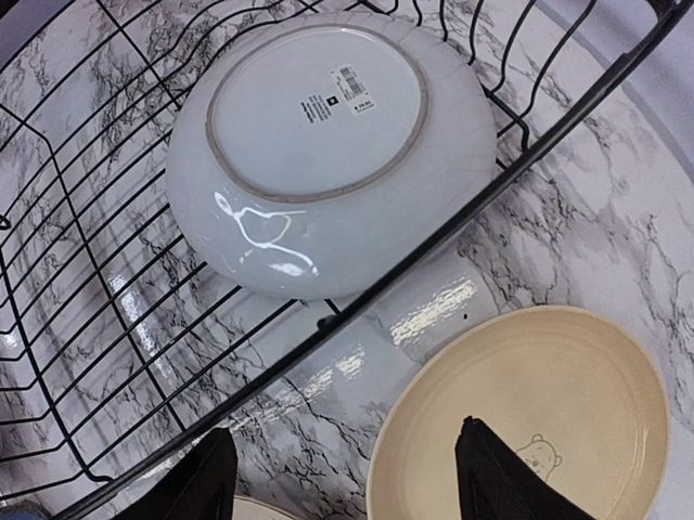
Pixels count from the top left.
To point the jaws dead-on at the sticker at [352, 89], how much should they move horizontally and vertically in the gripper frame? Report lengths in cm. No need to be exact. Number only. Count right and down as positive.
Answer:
[1, -8]
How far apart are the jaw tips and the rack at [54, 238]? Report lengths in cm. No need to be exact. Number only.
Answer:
31
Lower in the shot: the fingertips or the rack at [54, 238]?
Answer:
the fingertips
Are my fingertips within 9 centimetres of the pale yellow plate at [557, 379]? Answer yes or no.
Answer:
no
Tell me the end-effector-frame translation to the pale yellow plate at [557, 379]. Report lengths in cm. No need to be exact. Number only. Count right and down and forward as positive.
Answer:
[13, 7, 8]
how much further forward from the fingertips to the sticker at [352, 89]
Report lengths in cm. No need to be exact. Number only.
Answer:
16
